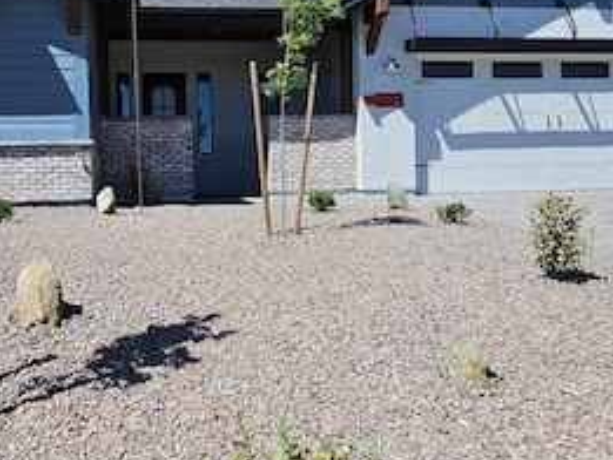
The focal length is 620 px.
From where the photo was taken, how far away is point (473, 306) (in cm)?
518

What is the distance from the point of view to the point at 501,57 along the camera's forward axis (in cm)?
1357

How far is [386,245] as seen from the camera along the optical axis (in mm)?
7281

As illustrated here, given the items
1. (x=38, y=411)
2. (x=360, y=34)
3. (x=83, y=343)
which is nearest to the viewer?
(x=38, y=411)

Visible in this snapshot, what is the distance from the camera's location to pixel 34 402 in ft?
11.4

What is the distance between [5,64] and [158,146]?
3.21 metres

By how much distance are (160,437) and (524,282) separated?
3819mm

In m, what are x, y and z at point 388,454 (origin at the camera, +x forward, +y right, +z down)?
(3.19, 0.38, 1.09)

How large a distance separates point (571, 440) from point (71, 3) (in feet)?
30.3

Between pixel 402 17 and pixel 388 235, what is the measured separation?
6.81m

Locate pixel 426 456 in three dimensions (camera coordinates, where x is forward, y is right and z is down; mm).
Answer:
(3183, 560, 1090)

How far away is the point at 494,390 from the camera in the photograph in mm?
3855

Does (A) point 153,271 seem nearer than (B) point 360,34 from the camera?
Yes

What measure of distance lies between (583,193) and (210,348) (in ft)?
38.8

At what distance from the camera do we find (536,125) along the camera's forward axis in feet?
45.7

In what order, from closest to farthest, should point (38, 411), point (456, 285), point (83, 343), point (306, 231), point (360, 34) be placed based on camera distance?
1. point (38, 411)
2. point (83, 343)
3. point (456, 285)
4. point (306, 231)
5. point (360, 34)

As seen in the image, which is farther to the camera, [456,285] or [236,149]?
[236,149]

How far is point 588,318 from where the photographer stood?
5.02 metres

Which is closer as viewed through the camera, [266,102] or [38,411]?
[38,411]

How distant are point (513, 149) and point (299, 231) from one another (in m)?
7.61

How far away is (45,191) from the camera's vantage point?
1001 cm

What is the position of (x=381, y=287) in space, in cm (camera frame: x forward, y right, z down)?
(561, 63, 48)

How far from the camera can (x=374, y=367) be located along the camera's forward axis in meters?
4.08
